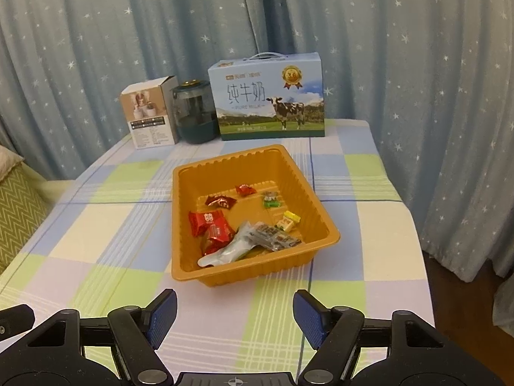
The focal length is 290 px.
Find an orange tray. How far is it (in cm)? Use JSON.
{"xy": [268, 167], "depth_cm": 54.0}
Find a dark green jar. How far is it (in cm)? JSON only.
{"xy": [194, 112], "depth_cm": 70.4}
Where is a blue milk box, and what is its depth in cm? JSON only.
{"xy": [266, 95], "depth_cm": 63.4}
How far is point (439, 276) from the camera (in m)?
1.108
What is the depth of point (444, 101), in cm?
68.8
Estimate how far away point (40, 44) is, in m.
0.830
